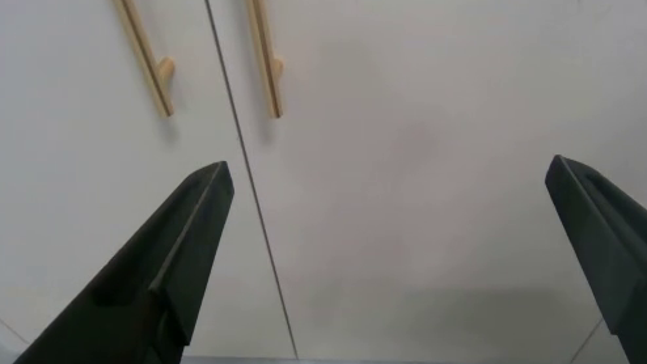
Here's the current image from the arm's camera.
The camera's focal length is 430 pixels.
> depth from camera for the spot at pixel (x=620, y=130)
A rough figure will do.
29 centimetres.
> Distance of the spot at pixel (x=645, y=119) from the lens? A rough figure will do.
28 centimetres.
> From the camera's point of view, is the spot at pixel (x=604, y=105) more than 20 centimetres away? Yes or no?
Yes.
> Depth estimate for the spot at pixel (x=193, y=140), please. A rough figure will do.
32 centimetres.
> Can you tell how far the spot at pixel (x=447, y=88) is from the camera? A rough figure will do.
28 centimetres.
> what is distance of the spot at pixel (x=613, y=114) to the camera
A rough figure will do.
28 centimetres.
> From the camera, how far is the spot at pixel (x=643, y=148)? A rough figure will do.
30 centimetres.
